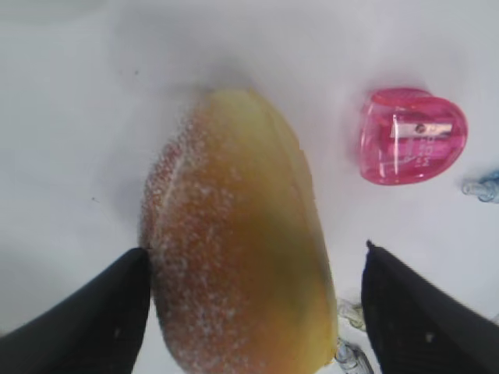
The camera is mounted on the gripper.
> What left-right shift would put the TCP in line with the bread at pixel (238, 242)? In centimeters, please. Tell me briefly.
0.5 cm to the left, more or less.
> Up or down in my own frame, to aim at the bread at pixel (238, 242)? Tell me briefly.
Up, in the camera frame.
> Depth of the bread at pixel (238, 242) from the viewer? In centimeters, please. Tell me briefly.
9.9 cm, roughly.
